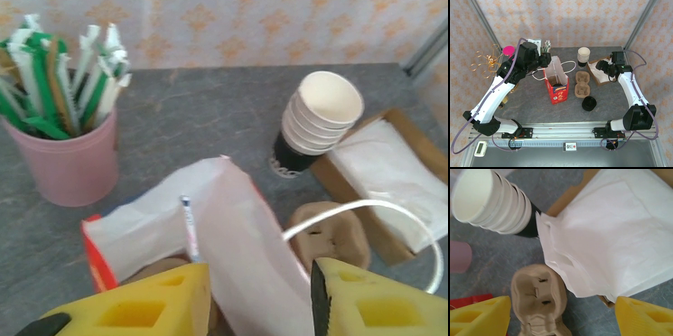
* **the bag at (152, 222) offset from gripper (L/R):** left 83 millimeters
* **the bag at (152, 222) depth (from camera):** 272 millimeters
